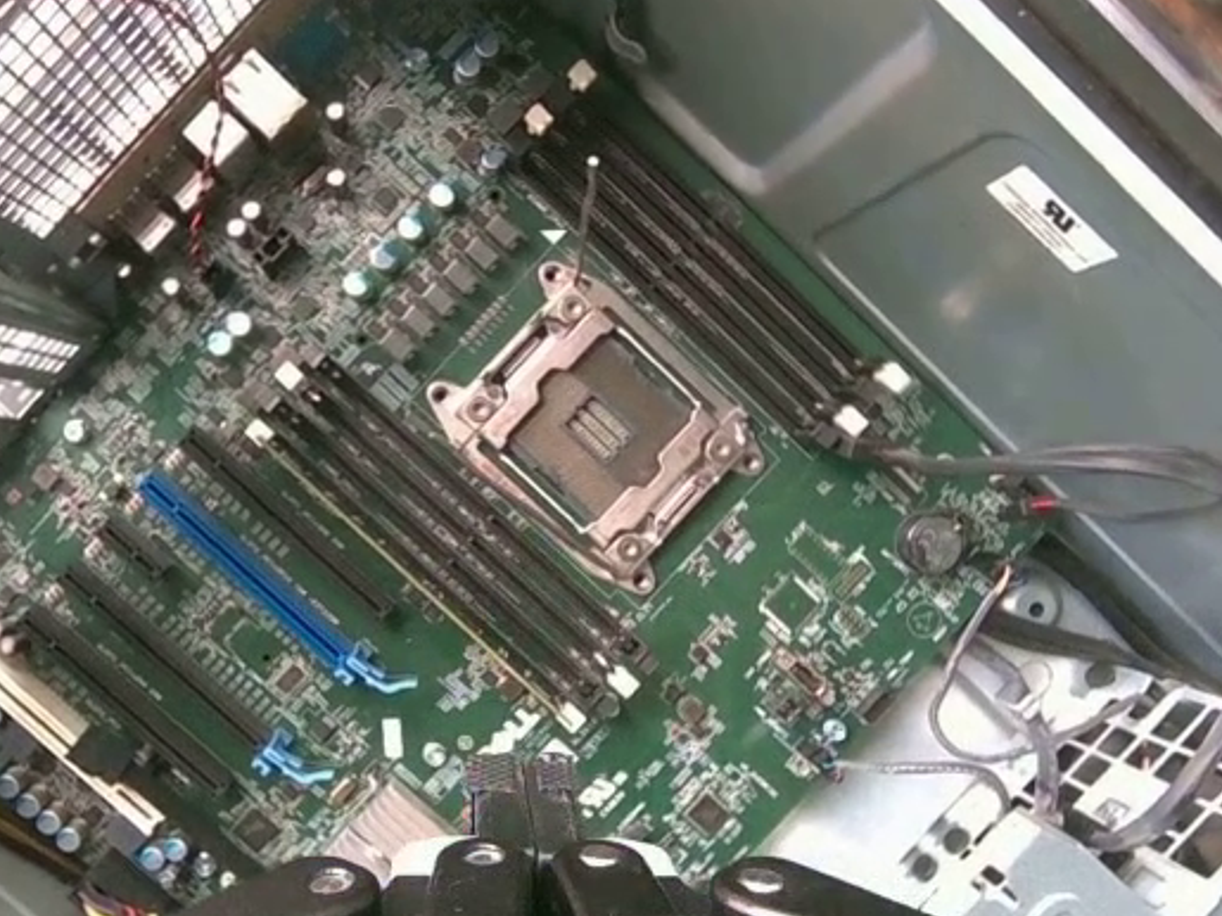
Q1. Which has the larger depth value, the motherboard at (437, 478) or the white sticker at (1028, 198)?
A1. motherboard

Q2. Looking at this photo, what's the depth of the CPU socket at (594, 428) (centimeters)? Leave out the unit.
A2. 32.1

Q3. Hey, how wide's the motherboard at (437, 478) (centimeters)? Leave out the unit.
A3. 29.3

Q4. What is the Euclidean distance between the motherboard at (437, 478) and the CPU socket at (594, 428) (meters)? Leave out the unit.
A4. 0.056

